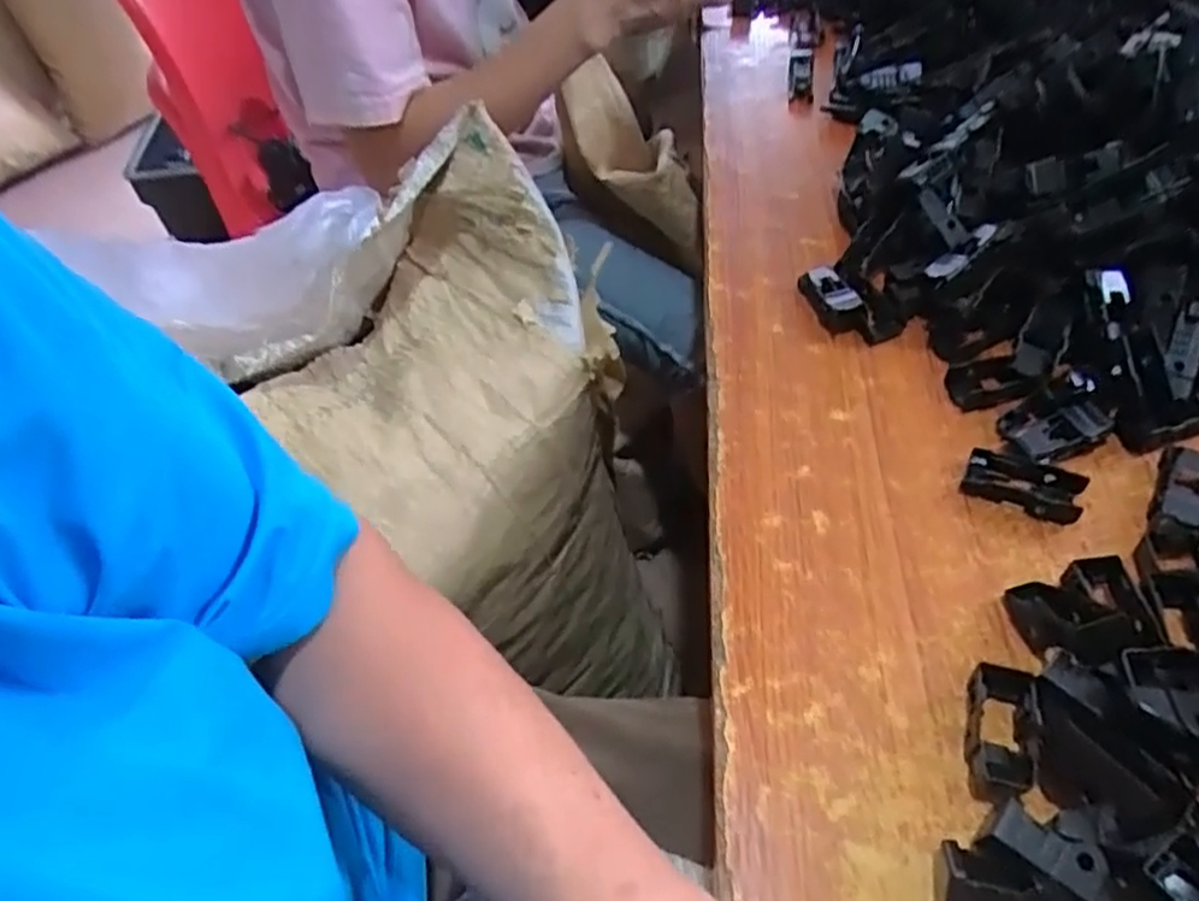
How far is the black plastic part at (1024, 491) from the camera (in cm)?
39.4
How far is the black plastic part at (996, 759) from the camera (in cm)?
31.9
